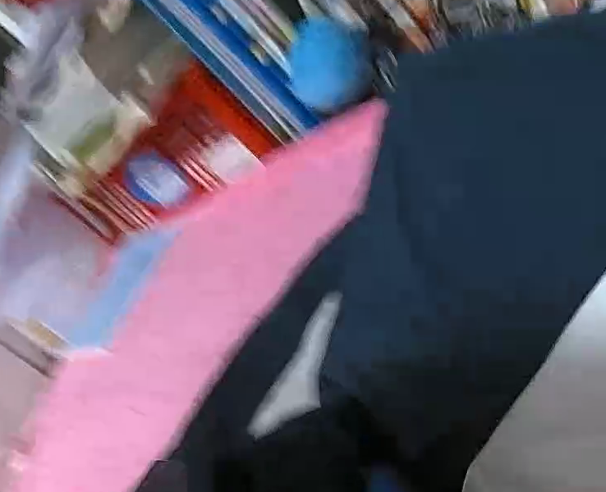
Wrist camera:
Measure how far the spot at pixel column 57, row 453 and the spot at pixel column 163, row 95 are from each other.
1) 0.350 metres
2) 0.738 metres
1
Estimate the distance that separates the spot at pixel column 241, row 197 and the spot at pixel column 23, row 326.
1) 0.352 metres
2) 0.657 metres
1
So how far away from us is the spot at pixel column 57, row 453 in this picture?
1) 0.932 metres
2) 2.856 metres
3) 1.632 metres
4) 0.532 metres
4
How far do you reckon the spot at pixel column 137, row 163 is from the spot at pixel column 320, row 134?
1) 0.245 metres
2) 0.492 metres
1
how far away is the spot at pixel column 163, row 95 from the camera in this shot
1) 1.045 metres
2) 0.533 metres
2
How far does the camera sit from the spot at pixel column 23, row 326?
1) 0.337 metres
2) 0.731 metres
2
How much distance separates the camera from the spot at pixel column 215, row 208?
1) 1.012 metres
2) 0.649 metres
2
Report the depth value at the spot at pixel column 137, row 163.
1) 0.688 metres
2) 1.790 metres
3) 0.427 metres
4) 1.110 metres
1
